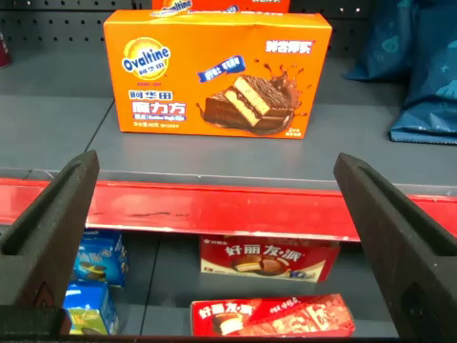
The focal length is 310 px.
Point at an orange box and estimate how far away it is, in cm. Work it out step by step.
Position in the image: (217, 73)
Opposite edges: (110, 71), (319, 76)
Size in the image = √((319 − 110)² + (76 − 71)²) = 209 px
Actual size ≈ 17.0 cm
Distance from the camera = focal length × actual size / size in the image = 310 × 17.0 / 209 = 25.2 cm
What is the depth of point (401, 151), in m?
0.272
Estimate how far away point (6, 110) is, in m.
0.339
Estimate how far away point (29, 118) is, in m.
0.324
